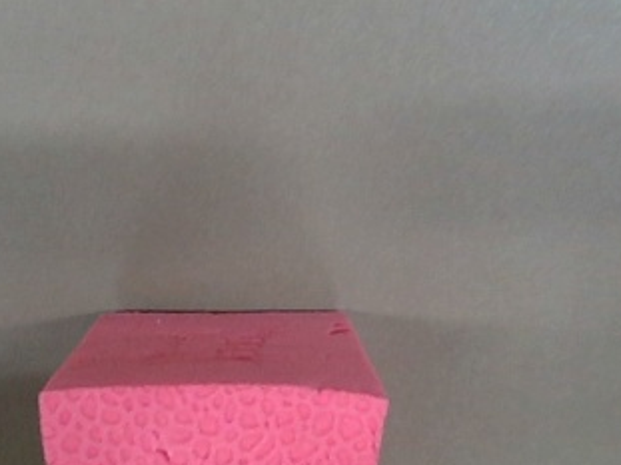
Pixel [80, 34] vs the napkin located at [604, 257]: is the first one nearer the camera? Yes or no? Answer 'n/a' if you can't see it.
n/a
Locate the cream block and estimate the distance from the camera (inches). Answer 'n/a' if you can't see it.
n/a
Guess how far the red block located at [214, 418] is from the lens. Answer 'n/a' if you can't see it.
4.9in from the camera.
